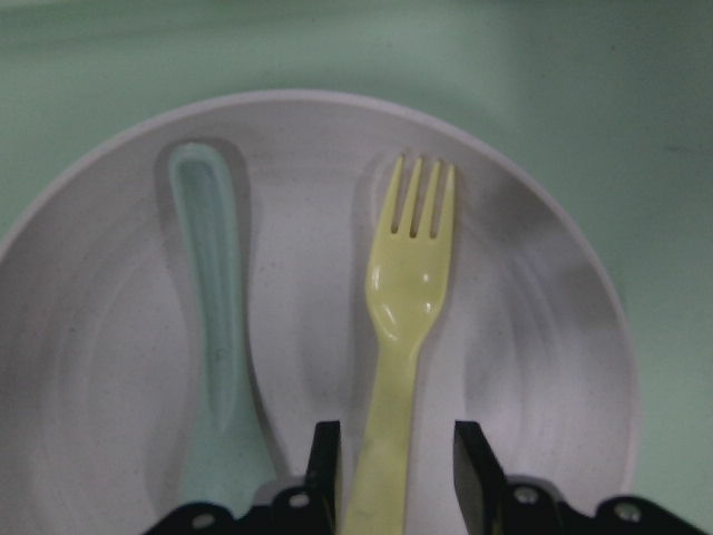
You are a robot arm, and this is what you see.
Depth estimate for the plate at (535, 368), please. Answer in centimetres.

approx. 17.6 cm

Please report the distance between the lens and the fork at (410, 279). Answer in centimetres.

approx. 16.1 cm

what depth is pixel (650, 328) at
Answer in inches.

approx. 7.1 in

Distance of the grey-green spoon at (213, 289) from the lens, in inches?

approx. 6.3 in

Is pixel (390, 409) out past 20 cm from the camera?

no

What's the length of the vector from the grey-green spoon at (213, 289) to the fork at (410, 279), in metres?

approx. 0.061 m

